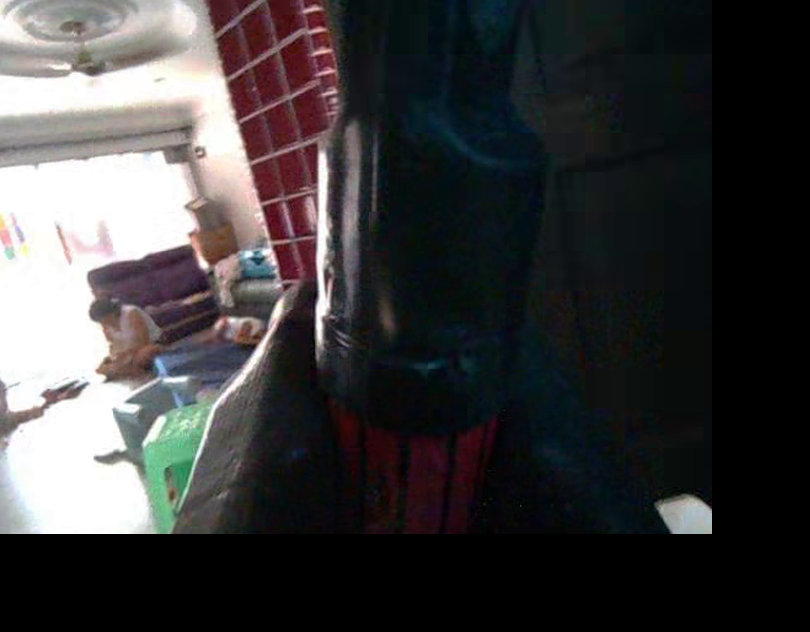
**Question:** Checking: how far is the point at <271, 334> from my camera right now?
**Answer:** 7.1 centimetres

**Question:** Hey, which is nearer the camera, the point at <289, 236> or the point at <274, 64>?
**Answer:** The point at <274, 64>

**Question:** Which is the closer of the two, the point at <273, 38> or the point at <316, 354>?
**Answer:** The point at <316, 354>

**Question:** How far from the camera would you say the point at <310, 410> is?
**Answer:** 6.0 centimetres

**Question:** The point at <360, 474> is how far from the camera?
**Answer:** 6.2 centimetres

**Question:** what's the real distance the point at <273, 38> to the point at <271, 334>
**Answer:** 42.7 centimetres

